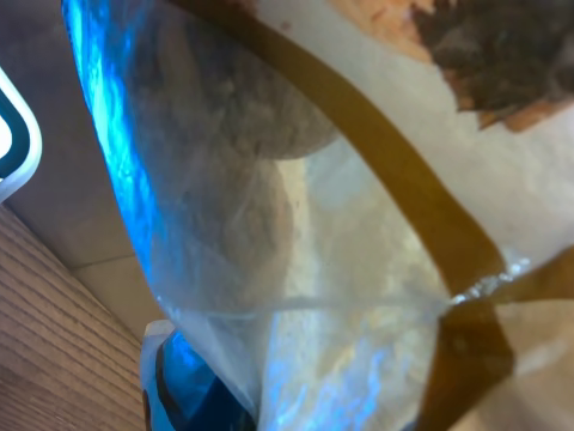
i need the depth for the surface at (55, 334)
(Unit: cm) 24.5 centimetres
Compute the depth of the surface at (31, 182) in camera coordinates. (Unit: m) 0.235 metres
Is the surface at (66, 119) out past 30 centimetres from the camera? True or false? false
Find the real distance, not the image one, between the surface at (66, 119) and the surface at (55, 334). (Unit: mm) 137 millimetres
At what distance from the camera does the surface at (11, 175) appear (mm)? 150 millimetres
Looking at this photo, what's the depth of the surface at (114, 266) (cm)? 28.7 centimetres
